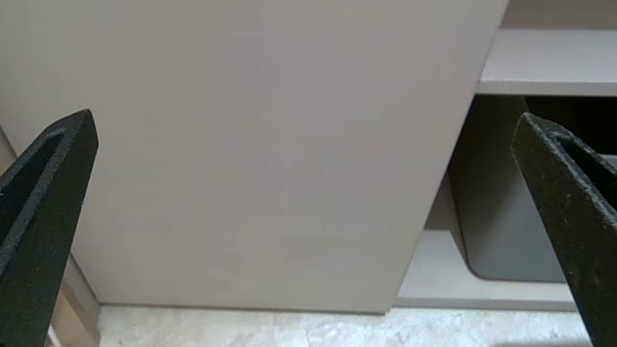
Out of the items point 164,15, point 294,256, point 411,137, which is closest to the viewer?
point 164,15

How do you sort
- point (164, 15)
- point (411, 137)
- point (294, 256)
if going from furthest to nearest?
1. point (294, 256)
2. point (411, 137)
3. point (164, 15)

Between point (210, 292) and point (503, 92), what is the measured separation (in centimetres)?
45.5

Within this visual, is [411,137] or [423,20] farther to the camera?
[411,137]

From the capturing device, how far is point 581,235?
0.337 ft

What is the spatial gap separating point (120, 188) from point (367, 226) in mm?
257

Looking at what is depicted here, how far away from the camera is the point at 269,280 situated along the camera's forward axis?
702 millimetres

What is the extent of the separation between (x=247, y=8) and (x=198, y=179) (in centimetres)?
20.7

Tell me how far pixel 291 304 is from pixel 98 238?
0.891ft

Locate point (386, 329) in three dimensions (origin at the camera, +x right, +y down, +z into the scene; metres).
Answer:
(0.103, 0.210, 0.773)

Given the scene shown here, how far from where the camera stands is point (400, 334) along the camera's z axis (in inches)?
30.29

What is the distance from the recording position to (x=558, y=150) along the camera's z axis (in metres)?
0.112

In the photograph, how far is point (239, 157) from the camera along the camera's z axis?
50.8cm

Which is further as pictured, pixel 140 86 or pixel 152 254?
pixel 152 254

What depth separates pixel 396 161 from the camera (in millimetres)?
510

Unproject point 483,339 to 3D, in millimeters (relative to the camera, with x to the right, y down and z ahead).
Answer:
(230, 221, 772)

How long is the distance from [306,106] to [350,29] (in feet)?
0.275

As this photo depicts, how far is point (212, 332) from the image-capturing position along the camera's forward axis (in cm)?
75.7

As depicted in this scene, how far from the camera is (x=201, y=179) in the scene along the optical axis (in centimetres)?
53.5

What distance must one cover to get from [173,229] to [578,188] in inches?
21.51

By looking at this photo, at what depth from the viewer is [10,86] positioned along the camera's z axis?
432mm

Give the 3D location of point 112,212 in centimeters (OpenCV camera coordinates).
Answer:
(-21.1, 4.2, 58.4)

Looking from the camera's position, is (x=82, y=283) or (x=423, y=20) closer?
(x=423, y=20)
